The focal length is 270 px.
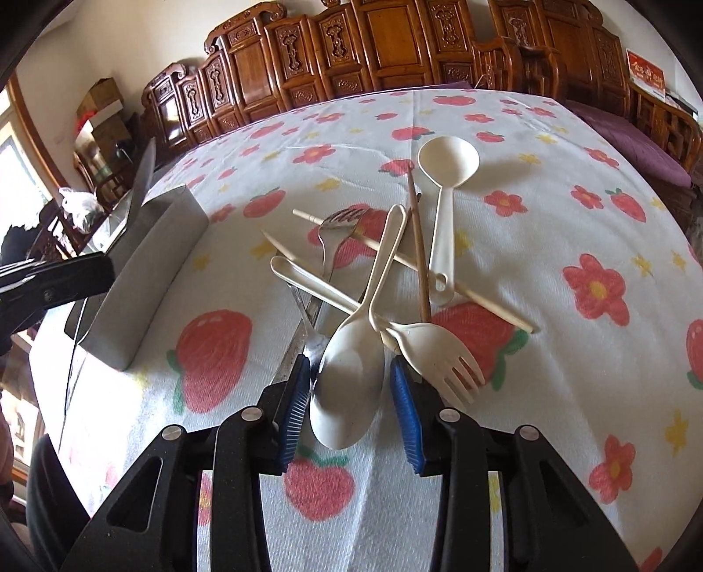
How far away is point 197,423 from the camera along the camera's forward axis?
0.443 feet

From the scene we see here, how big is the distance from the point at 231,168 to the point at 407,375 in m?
0.43

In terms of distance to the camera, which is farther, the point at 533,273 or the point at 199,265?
the point at 199,265

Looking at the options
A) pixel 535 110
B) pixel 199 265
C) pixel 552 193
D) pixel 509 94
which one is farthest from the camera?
pixel 509 94

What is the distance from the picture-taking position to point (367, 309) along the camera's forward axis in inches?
5.11

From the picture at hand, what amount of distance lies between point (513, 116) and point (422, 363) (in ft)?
1.34

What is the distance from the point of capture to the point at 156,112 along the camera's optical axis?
114.6 cm

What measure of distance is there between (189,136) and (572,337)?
1.91m

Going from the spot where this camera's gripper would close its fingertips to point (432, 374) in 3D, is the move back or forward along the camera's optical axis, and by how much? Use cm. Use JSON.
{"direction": "back", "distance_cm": 2.7}

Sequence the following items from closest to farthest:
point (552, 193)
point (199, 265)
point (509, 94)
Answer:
point (552, 193), point (199, 265), point (509, 94)

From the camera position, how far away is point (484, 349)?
122 mm

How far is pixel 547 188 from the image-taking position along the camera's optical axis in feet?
0.58

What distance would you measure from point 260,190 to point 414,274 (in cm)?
22.1

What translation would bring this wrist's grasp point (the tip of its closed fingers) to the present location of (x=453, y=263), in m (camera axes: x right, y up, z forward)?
(0.056, 0.055, 0.012)

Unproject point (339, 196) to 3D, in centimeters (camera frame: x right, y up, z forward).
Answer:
(-1.0, 9.1, 23.2)

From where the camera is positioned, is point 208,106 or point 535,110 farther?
point 208,106

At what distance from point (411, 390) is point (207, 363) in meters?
0.14

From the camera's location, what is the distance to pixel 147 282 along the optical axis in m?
0.20

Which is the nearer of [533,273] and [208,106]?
[533,273]

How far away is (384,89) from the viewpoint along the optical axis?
906 mm

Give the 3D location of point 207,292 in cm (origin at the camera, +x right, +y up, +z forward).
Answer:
(-11.9, 0.3, 20.3)

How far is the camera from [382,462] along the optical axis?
0.341 feet

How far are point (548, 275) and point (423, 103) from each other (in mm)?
398

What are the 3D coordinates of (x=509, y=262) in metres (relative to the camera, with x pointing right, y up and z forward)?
(0.099, 0.021, 0.147)

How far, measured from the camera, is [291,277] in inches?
6.86

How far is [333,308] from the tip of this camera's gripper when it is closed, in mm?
45

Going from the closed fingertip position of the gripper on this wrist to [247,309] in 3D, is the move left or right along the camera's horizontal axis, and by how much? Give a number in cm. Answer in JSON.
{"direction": "left", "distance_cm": 7.2}
